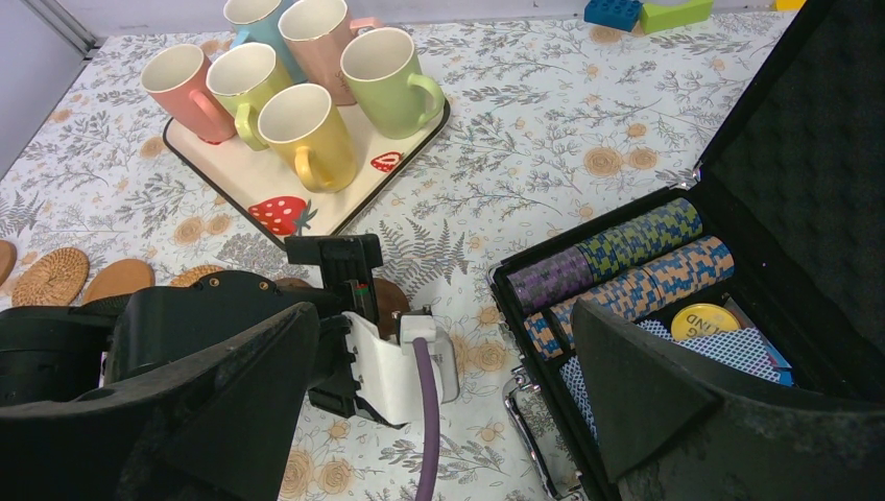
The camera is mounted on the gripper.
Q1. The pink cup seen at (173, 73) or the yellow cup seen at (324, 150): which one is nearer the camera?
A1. The yellow cup

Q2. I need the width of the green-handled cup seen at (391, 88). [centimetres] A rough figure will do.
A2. 8 cm

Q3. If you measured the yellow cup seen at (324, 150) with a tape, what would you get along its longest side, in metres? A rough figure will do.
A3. 0.12 m

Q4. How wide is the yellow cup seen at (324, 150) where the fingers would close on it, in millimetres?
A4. 72 mm

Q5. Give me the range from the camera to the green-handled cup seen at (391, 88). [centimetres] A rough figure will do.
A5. 47 cm

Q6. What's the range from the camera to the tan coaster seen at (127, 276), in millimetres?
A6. 536 mm

